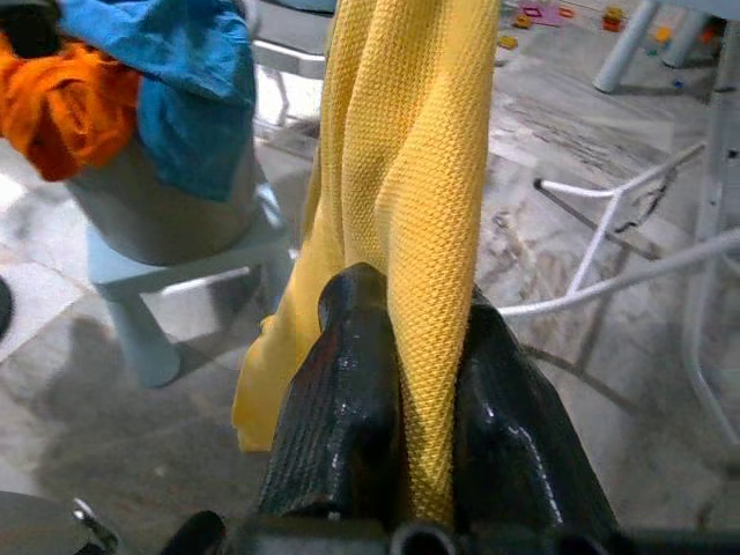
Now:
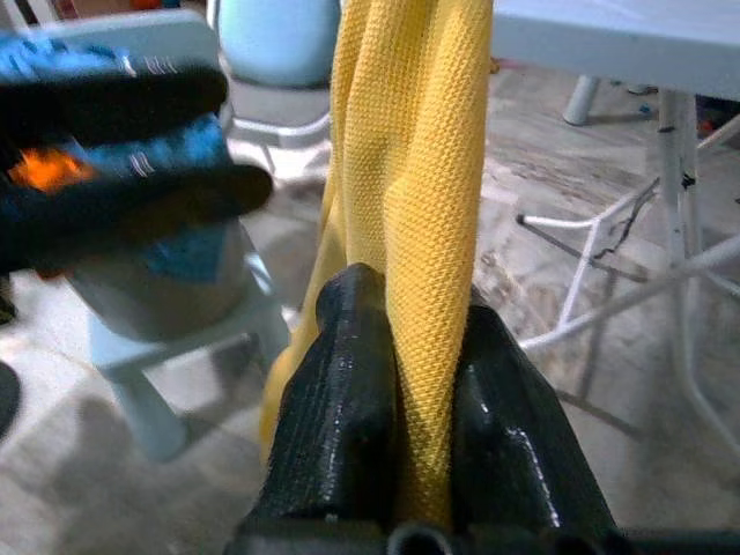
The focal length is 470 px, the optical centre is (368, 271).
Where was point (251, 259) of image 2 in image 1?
[261, 190]
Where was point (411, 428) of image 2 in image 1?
on the gripper
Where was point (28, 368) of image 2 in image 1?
[20, 282]
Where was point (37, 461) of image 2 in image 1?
[28, 375]
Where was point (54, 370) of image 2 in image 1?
[48, 287]
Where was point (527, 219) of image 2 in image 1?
[545, 183]
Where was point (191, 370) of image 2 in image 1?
[190, 299]
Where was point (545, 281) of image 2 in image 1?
[556, 249]
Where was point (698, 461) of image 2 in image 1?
[687, 440]
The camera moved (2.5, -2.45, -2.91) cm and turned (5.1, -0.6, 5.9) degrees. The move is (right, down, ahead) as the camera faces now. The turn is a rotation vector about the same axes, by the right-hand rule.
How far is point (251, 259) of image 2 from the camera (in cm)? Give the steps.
Same point in image 1: (261, 190)
Lens distortion: small
Without the rotation = (261, 190) rotated by (-5.1, 0.6, -5.9) degrees = (262, 244)
Disparity in y = 244 − 259 = -15 px
Pixels from centre = 244 − 271 = -27 px
Depth = (focal length × move down − pixels from centre × move ahead) ÷ disparity = (470 × (-2.45) − (-27) × (-2.91)) ÷ (-15) = (-1151.5 − 78.57) ÷ (-15) = -1230.07 ÷ (-15) = 82.0 cm
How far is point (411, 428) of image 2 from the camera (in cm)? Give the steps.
Same point in image 1: it moves with the camera, so can't triangulate
Estimated depth ≈ 6.2 cm
